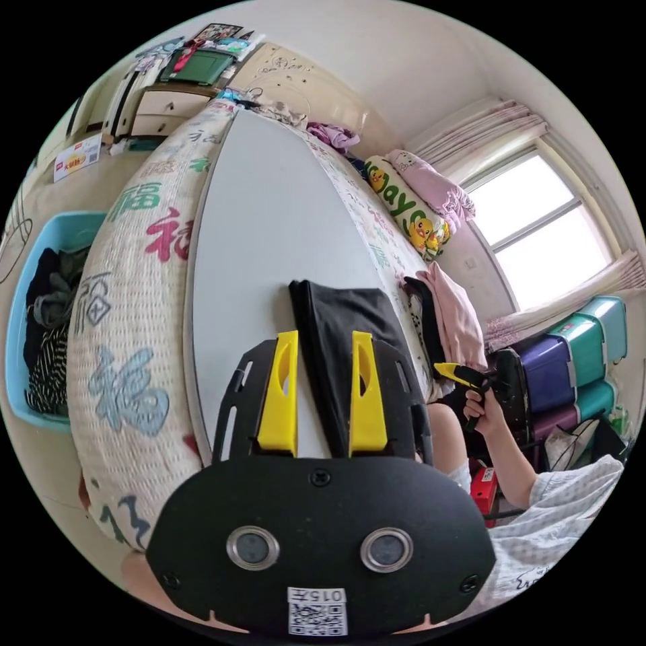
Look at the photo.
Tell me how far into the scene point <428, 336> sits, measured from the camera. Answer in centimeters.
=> That's 59.3 cm.
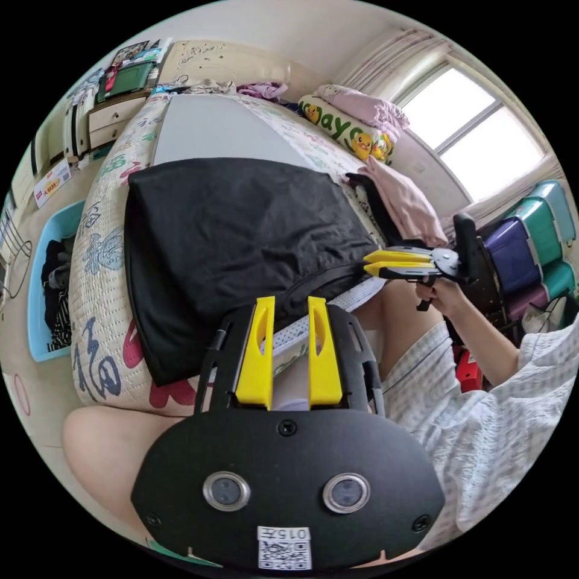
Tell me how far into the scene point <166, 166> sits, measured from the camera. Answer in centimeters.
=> That's 20.0 cm.
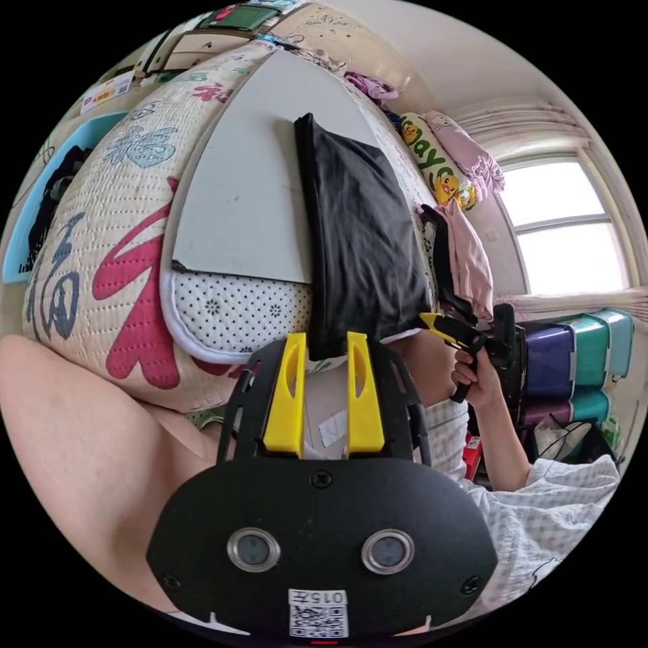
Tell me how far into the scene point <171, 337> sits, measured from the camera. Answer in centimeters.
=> That's 10.5 cm.
